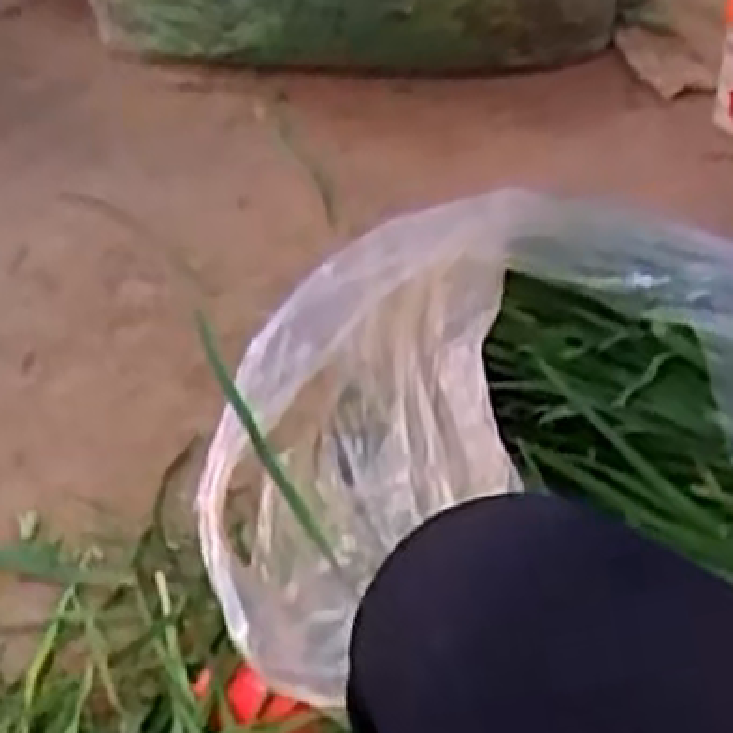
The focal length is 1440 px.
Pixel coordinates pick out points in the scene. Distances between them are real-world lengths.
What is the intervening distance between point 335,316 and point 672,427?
22.4 cm

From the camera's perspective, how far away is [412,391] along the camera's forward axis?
84.8 cm

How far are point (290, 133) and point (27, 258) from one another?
275 millimetres

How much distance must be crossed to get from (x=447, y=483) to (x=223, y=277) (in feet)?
1.627

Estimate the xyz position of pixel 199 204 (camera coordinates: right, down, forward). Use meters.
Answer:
(-0.153, -0.148, 1.323)

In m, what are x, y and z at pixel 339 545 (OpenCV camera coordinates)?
(-0.015, 0.102, 0.825)

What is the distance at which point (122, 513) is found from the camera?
3.419ft

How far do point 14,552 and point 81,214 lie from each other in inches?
15.30

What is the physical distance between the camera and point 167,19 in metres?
1.416

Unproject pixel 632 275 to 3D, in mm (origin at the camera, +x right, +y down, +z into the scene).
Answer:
(168, -57, 905)

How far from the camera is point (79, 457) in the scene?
1.086 meters

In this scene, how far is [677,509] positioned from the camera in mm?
884

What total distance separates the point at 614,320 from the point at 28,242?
0.591 meters

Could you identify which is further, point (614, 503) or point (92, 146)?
point (92, 146)

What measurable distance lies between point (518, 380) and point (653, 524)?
12.0 centimetres

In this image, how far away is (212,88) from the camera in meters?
1.402

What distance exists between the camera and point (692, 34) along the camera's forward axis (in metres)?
1.438

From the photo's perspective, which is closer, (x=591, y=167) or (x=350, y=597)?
(x=350, y=597)

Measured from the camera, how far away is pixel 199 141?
136.7 cm

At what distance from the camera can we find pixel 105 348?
1.197 m
